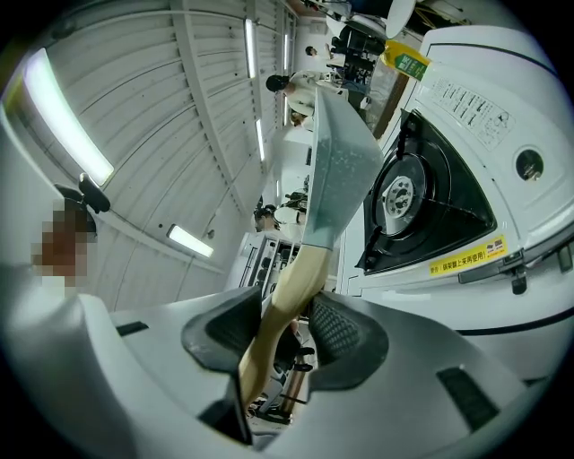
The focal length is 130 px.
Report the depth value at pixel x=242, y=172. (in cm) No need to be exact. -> 348 cm
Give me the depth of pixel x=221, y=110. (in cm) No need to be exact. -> 197 cm
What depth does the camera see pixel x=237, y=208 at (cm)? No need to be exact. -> 395 cm
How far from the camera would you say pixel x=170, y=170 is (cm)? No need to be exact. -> 151 cm
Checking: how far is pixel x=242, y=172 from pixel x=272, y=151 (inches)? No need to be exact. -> 65 in
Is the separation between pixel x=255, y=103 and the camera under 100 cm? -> no
